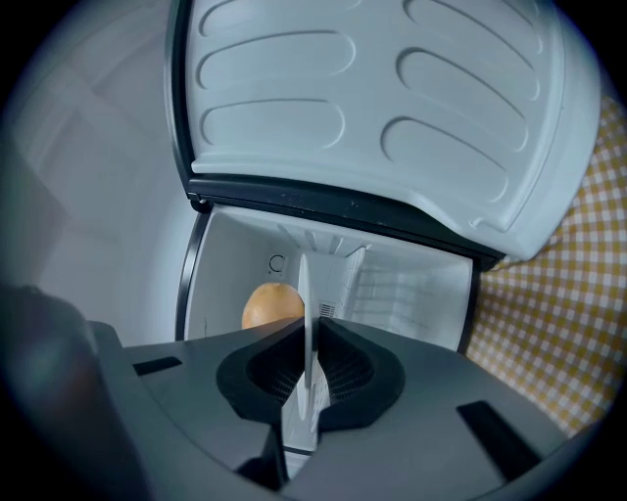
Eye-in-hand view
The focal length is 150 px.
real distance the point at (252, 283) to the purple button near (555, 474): No purple button in this image
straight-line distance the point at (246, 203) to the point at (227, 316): 24 cm
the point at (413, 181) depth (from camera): 11 cm
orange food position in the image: (268, 304)
